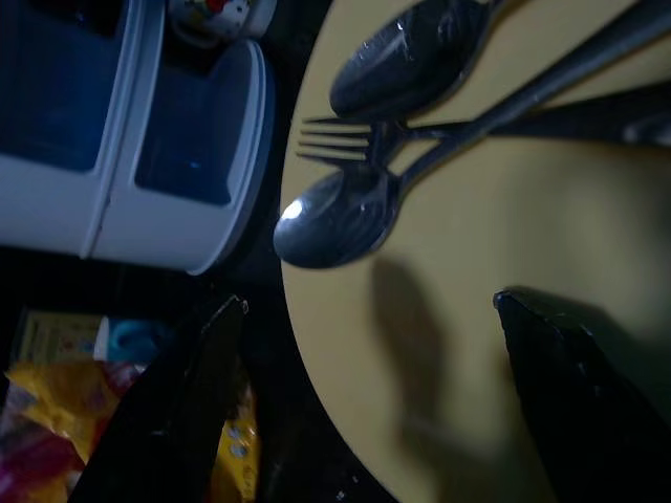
What distance separates the white container seen at <136, 136> from the camera?

11.4 inches

How far does the camera sit from the point at <198, 395>?

3.0 inches

Figure out the depth difference between the point at <436, 230> and the closer point at <518, 232>

0.8 inches

Say how much deeper the point at <397, 310> sits than the point at <622, 218>.

2.0 inches

